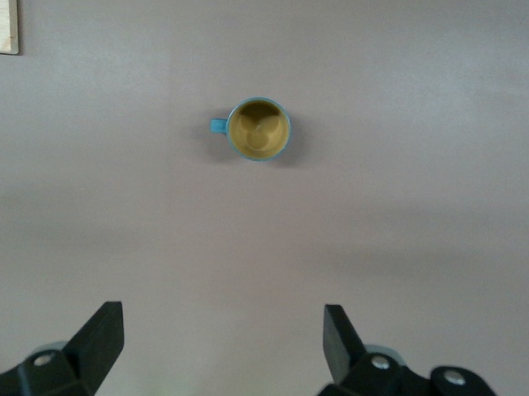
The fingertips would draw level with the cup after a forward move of 38.4 cm.
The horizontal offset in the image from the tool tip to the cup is 2.8 cm to the right.
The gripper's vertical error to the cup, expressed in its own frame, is 10.8 cm up.
